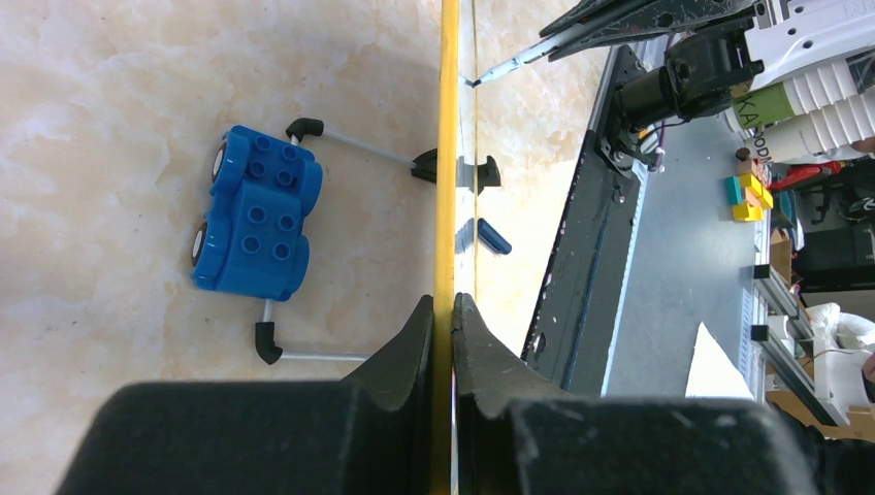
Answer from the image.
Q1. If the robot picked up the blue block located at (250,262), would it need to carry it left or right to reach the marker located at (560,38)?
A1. Right.

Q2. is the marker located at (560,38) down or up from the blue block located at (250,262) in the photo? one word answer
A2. Up.

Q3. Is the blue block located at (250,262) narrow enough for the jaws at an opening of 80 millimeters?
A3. Yes.

